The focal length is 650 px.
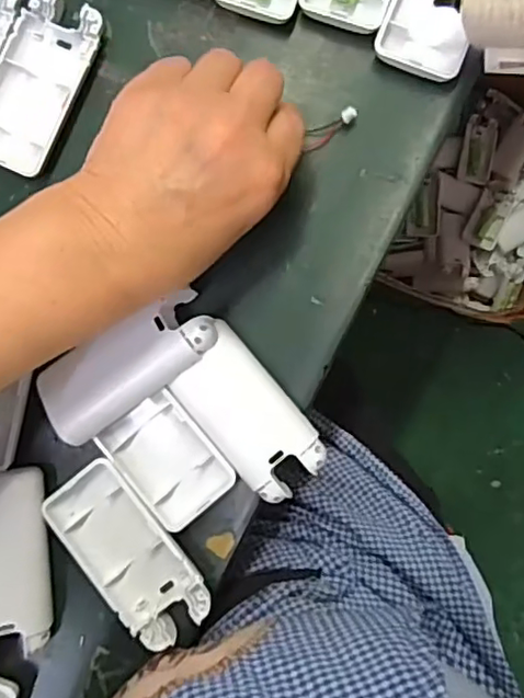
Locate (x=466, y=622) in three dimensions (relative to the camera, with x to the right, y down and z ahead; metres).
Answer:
(0.122, 0.161, 0.403)

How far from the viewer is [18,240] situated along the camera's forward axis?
0.255 meters

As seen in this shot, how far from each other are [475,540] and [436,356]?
0.990ft

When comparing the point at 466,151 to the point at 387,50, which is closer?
the point at 387,50

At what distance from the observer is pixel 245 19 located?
33.2 centimetres

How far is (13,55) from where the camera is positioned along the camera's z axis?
0.337 metres

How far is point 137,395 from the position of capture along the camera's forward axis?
0.330 meters

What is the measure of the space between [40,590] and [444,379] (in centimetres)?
82.3

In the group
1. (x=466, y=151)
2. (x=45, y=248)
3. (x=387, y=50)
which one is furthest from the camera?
(x=466, y=151)

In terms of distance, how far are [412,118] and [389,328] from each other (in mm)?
727

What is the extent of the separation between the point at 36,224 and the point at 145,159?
50 millimetres

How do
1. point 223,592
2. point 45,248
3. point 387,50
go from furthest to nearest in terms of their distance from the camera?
1. point 223,592
2. point 387,50
3. point 45,248

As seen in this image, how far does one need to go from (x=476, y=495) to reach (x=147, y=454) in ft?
2.805

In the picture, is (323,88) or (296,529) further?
(296,529)

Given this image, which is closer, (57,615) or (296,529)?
(57,615)

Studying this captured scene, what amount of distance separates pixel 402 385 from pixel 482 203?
12.76 inches

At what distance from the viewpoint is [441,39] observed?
1.066 feet

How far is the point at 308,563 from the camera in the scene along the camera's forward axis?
1.340ft

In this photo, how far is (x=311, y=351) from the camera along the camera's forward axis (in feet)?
1.131

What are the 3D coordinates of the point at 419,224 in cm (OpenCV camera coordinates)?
(21.7, -17.3, 87.6)

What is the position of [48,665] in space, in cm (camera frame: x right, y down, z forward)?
(-11.2, 16.5, 36.5)

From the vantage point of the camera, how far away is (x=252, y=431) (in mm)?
341

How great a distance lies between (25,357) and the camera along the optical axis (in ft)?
0.844
